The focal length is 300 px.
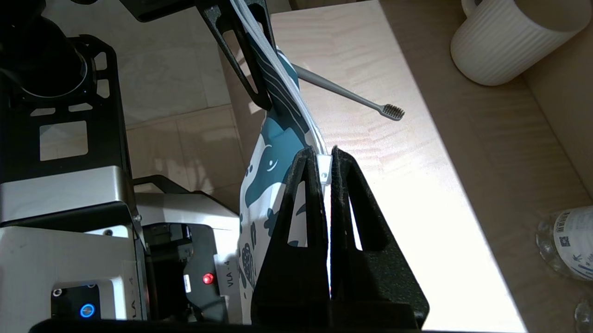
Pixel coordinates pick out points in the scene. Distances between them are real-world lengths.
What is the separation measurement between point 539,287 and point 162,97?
1216mm

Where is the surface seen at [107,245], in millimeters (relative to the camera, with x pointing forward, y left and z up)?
(329, 209, -89)

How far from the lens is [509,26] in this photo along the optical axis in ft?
0.983

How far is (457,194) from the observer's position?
0.319 metres

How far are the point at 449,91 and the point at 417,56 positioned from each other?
0.190ft

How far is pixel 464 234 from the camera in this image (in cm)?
30.6

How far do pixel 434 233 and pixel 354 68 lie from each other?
204 millimetres

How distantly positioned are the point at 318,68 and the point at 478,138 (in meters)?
0.202

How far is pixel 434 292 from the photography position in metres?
0.284

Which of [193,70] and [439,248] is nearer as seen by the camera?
[439,248]

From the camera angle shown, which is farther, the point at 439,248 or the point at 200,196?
the point at 200,196

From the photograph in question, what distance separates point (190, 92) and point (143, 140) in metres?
0.254

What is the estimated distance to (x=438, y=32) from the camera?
38.6cm

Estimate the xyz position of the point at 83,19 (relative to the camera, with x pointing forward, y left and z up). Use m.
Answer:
(1.241, 0.887, 0.608)

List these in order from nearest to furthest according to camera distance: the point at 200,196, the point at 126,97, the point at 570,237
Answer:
the point at 570,237, the point at 200,196, the point at 126,97

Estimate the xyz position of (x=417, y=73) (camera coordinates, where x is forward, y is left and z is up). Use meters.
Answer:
(0.361, -0.147, 0.112)

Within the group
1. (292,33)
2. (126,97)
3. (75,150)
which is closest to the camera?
(292,33)

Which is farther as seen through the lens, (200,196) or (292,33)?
(200,196)

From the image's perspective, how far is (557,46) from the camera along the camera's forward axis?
12.07 inches

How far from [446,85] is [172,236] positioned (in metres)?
0.728

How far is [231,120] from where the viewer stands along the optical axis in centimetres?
116.6

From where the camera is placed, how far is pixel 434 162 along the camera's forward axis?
0.327 metres

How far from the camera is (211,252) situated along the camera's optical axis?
757 millimetres
